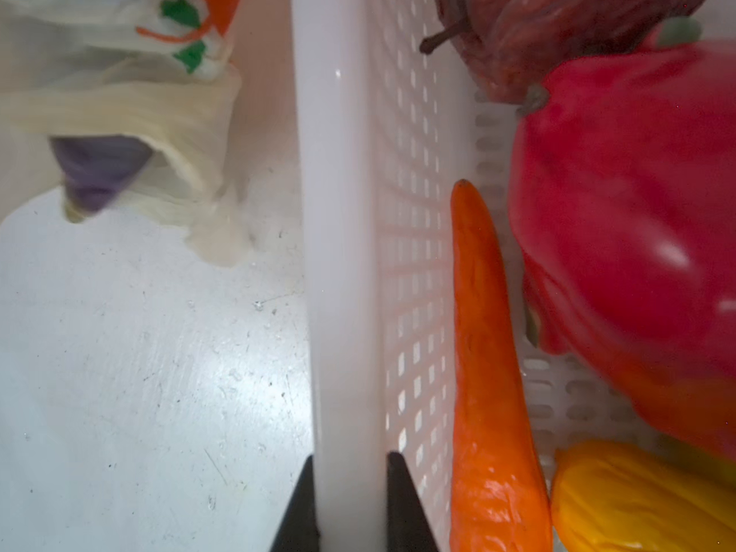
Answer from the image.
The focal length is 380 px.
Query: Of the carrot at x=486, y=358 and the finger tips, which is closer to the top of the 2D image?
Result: the carrot at x=486, y=358
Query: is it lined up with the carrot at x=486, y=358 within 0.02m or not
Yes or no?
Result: no
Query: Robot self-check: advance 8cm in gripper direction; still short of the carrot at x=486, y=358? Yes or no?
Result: no
